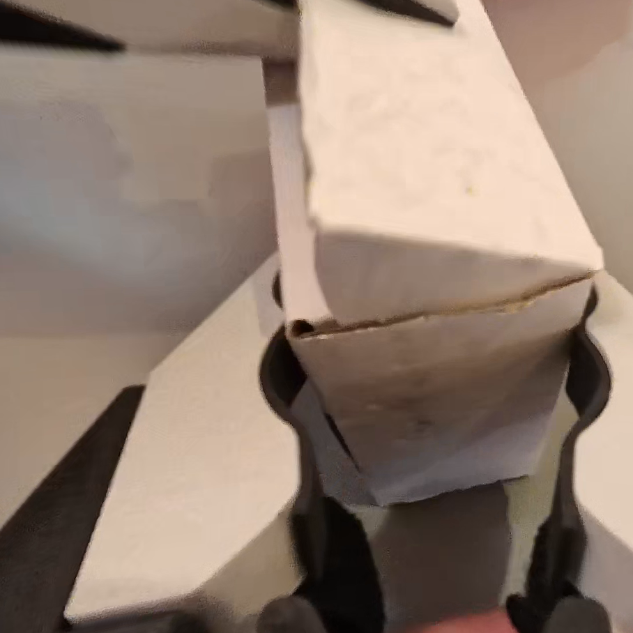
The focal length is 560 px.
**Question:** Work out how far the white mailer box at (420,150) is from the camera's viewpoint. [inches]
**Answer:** Around 4 inches.

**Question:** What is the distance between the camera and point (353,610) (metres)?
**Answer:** The depth is 0.16 metres.

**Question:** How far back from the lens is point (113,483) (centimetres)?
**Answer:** Looks like 8 centimetres.

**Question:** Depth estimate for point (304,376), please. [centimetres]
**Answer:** Approximately 11 centimetres.

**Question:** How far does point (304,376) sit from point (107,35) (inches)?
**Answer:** Estimated: 3 inches.

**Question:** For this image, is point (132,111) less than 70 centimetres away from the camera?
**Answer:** Yes.

